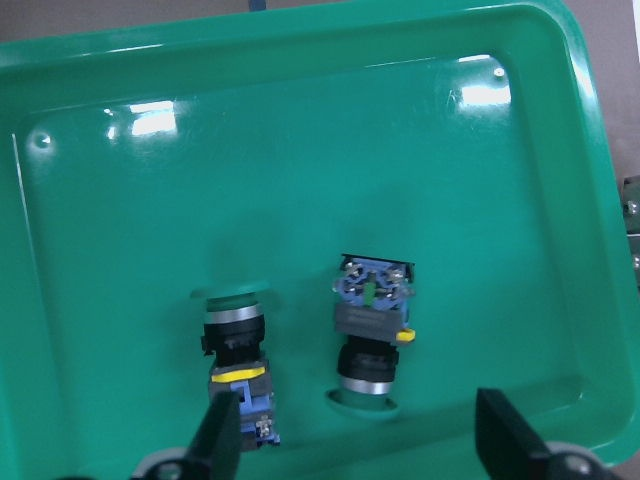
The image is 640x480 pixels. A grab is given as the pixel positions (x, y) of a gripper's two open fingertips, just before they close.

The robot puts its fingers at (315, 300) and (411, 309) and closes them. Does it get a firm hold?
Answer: Yes

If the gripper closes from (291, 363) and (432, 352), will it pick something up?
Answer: Yes

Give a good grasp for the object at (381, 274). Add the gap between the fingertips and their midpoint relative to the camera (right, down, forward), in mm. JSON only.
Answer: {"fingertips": [[308, 333], [417, 335]], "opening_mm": 59, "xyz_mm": [20, 52, 246]}

